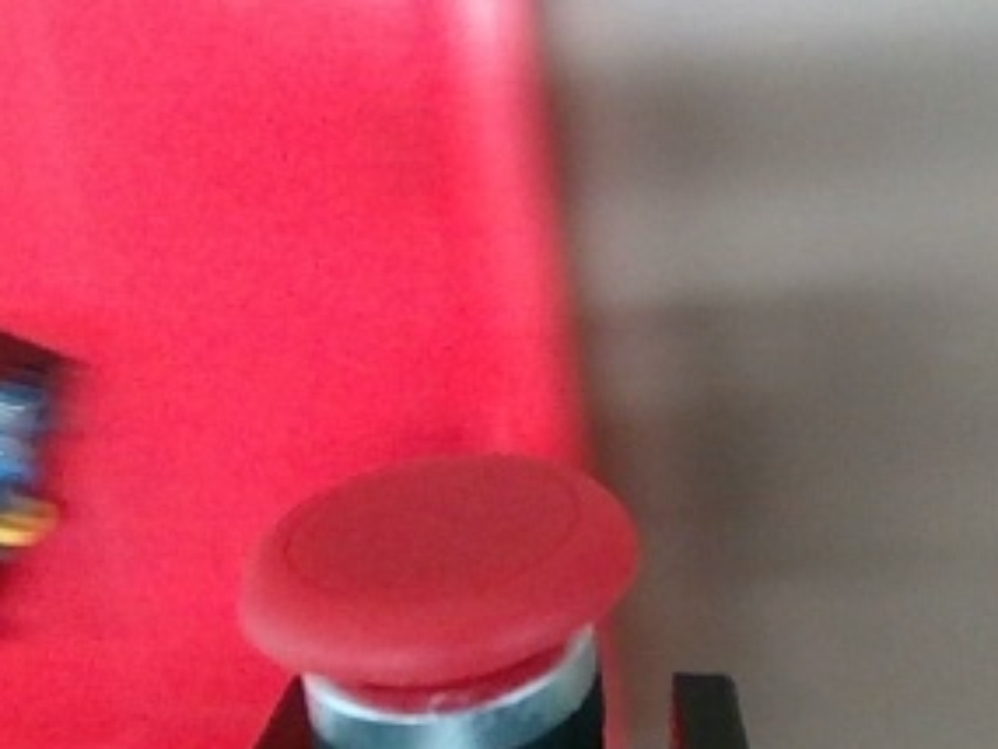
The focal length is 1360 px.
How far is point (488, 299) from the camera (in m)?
0.28
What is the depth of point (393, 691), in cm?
12.1
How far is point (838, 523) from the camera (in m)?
0.31
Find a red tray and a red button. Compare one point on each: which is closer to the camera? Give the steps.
Red tray: pixel (141, 75), depth ≈ 30.3 cm
Red button: pixel (446, 572), depth ≈ 12.7 cm
Comparison: 12.7 < 30.3
Answer: red button
